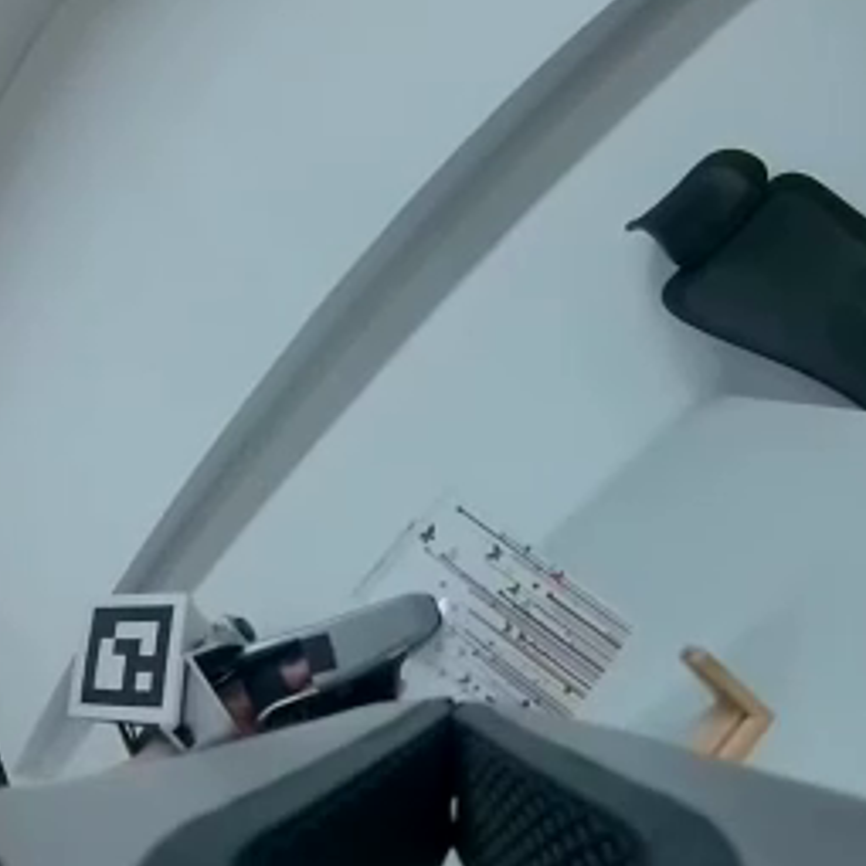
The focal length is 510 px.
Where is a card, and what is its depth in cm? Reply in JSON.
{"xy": [507, 589], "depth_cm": 28.8}
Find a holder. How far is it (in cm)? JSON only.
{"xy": [728, 697], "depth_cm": 25.9}
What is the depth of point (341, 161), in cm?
97.4
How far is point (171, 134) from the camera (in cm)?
103.7
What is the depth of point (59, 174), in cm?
112.2
